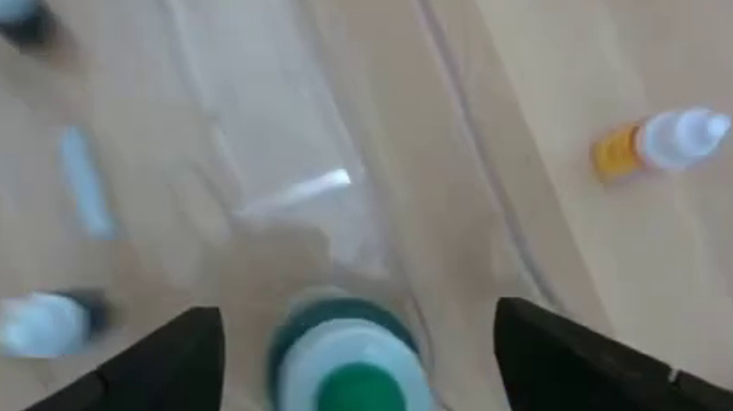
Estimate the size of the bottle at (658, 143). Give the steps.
Physical span ~ 4.5 cm
Endpoints: (594, 153), (727, 133)
Span in pixels = sqrt((727 - 594)**2 + (153 - 133)**2) = 134 px
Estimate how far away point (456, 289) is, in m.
0.204
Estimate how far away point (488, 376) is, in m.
0.202
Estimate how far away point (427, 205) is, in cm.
20.6
